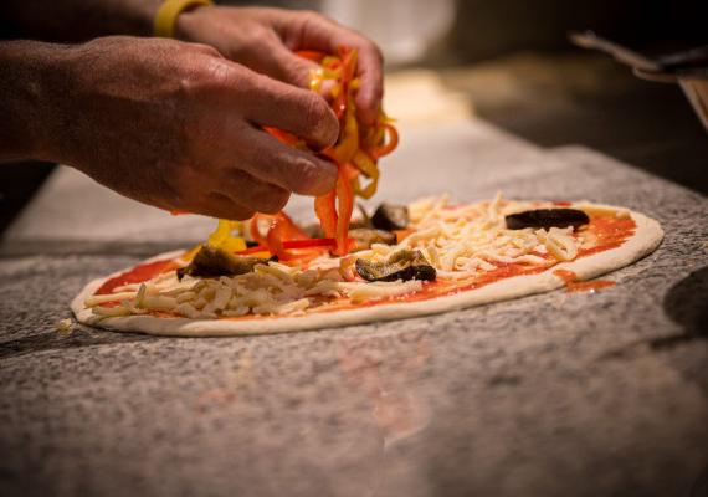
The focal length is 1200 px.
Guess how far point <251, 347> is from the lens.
~0.579 meters
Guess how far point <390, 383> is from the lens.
~0.527 meters
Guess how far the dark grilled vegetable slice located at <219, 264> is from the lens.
~0.656 meters
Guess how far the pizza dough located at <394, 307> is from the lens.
~0.583 meters
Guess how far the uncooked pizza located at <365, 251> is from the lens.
~0.659 meters
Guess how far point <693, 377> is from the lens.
~0.496 meters
